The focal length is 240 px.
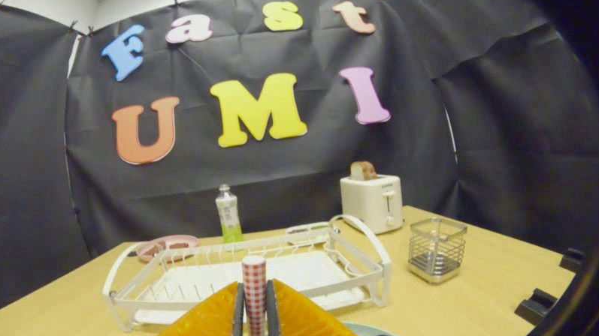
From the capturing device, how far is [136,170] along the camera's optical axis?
80.0cm

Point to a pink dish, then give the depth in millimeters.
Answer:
(167,242), 682 millimeters

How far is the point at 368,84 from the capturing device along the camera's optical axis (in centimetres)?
96.8

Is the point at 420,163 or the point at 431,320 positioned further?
the point at 420,163

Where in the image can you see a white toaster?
[372, 201]

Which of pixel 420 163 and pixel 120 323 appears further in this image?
pixel 420 163

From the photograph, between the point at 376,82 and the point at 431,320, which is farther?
the point at 376,82

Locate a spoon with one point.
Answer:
[255,304]

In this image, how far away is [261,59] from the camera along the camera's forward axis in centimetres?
92.8

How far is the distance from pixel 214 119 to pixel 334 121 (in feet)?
1.524

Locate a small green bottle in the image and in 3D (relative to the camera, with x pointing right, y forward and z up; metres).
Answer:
[228,214], at (-0.192, 0.634, -0.145)

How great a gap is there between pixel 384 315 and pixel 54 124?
1338 millimetres

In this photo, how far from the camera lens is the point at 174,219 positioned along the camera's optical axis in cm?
81.6

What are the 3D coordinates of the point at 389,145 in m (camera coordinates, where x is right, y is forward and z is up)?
(0.378, 0.958, 0.109)

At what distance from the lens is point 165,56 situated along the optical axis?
0.855 metres

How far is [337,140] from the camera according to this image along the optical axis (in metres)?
0.930

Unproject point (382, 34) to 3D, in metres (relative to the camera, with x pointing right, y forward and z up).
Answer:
(0.461, 1.001, 0.788)

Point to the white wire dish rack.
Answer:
[362, 262]

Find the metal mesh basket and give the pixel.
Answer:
[436,249]

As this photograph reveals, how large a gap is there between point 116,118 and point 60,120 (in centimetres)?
32.8

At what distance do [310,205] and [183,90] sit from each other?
0.734 metres

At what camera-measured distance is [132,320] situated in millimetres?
231

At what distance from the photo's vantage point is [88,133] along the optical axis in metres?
0.747
